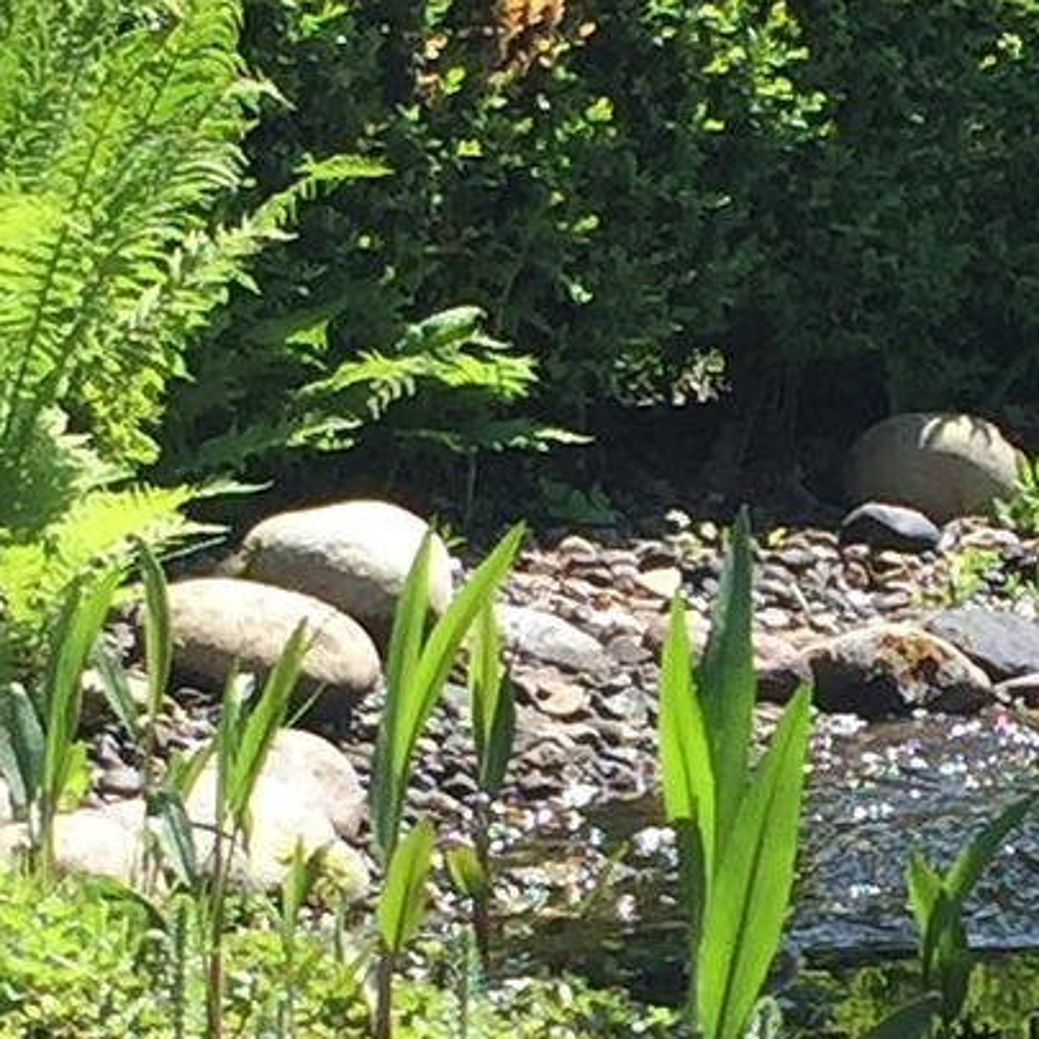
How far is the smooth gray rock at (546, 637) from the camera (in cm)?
764.5
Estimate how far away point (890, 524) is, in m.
8.938
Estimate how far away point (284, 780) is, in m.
6.172
